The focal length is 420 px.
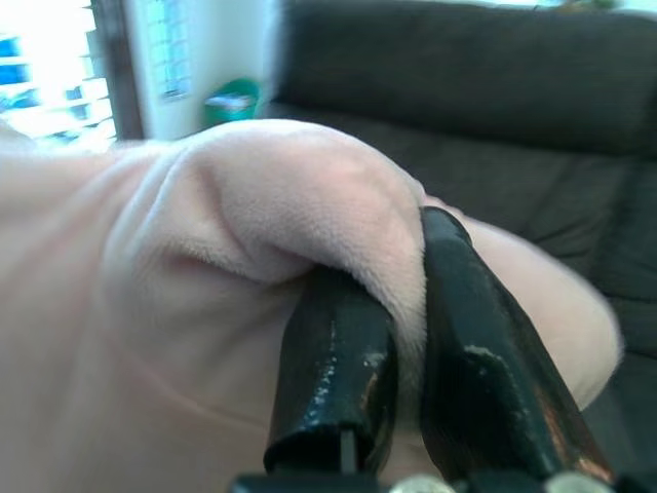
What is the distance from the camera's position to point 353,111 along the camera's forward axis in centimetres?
79.2

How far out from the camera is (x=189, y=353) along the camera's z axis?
0.276 ft

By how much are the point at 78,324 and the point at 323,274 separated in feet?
0.245

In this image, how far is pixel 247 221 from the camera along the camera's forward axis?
2.69 inches

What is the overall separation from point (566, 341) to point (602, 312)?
0.071ft

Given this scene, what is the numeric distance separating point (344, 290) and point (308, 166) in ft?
0.069

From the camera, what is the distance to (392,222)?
6.6cm

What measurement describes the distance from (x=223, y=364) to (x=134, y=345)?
0.021 m

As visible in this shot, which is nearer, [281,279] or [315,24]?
[281,279]

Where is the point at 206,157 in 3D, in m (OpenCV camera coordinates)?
(-0.023, -0.015, 0.076)

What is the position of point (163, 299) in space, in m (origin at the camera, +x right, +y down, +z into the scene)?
(-0.032, 0.012, 0.080)

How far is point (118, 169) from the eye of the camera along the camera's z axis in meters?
0.120

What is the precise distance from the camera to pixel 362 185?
6.7 centimetres

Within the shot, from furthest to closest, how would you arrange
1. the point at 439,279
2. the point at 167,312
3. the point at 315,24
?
the point at 315,24 → the point at 167,312 → the point at 439,279

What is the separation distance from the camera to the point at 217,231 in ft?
0.237

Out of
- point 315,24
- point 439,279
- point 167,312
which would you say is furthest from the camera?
point 315,24

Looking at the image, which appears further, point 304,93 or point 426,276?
point 304,93

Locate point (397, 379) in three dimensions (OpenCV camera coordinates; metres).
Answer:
(0.010, 0.020, 0.059)

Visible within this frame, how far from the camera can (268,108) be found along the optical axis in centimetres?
85.9

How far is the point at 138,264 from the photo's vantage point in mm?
80

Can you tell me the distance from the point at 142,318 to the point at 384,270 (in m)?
0.054

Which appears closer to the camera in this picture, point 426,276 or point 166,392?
point 426,276
